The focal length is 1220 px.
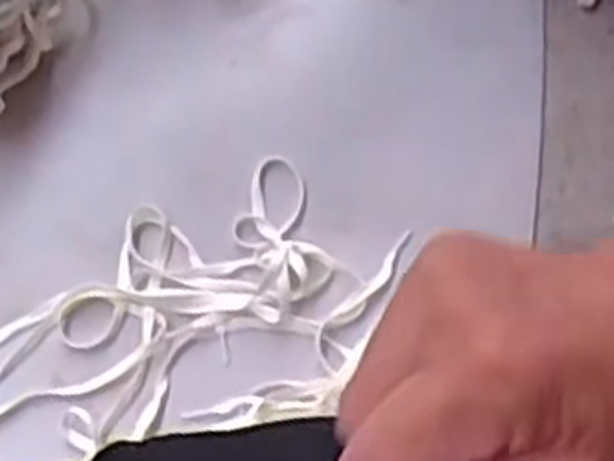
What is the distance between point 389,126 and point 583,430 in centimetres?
68.6

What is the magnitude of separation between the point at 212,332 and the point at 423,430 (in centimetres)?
53.5

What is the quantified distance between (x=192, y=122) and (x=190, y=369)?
0.21 m

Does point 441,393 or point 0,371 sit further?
point 0,371

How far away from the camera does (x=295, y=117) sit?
949 mm

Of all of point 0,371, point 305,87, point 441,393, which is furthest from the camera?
point 305,87

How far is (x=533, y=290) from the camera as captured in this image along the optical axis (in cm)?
31.0

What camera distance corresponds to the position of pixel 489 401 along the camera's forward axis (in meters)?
0.29

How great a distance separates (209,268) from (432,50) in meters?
0.27

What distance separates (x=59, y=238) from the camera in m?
0.88

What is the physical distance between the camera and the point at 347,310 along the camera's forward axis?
0.82m

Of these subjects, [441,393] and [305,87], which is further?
[305,87]

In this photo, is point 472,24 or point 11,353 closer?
point 11,353

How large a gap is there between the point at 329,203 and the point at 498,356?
0.67 m

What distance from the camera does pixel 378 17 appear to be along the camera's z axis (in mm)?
949

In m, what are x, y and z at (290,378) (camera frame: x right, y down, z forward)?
(-0.011, 0.095, 0.807)

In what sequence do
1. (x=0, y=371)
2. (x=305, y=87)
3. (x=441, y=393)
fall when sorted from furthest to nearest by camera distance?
(x=305, y=87) → (x=0, y=371) → (x=441, y=393)

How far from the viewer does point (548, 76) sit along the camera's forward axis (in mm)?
988

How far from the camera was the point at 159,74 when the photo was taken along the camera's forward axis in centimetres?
94.0

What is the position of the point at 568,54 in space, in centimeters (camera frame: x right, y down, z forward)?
(20.8, -14.0, 97.6)

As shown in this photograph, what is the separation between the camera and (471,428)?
11.72 inches

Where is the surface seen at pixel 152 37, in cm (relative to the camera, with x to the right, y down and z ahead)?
(-12.1, -15.1, 94.6)

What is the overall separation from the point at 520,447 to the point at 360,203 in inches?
26.14
